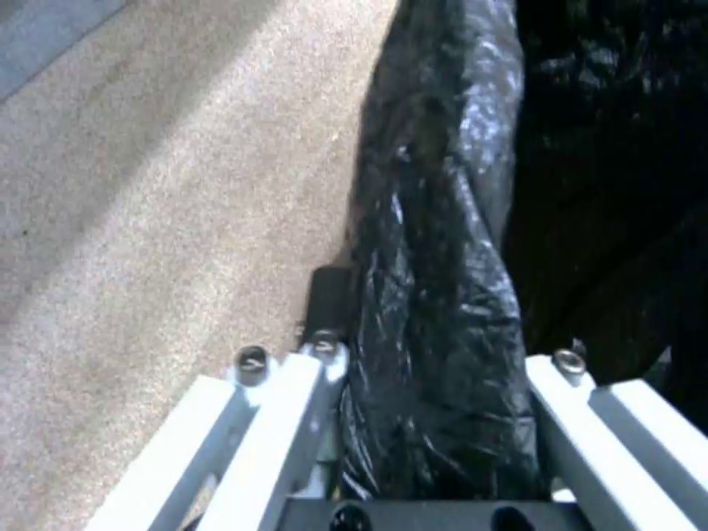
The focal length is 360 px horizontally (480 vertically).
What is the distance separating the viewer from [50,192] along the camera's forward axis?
341mm

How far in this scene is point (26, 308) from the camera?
1.029 feet

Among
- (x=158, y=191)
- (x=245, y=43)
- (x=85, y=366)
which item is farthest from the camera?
(x=245, y=43)

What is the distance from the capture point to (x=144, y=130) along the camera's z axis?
1.237 ft

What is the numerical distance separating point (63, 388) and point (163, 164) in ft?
0.589

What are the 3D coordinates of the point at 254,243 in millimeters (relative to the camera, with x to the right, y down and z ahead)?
(-103, -17, 371)

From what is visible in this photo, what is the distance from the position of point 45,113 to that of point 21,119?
0.020 meters

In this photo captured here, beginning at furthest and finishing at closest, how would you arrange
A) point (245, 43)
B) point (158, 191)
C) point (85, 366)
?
point (245, 43)
point (158, 191)
point (85, 366)

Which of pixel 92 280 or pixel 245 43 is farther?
pixel 245 43

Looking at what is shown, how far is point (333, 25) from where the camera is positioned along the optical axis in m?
0.467

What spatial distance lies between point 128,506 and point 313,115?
40.0 centimetres

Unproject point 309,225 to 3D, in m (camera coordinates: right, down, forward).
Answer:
(-0.048, -0.032, 0.389)

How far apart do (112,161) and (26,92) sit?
3.87 inches

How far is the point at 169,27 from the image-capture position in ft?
1.362

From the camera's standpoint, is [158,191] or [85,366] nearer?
[85,366]

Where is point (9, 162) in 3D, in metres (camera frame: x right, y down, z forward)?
(-0.329, -0.074, 0.339)

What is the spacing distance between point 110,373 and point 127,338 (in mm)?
26

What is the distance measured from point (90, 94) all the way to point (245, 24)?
18.1 centimetres

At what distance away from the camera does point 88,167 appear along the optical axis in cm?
35.5

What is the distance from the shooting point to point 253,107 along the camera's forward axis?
41.2 cm

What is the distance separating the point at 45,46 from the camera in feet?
1.136

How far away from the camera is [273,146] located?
1.328 ft

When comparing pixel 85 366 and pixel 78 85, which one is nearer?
pixel 85 366
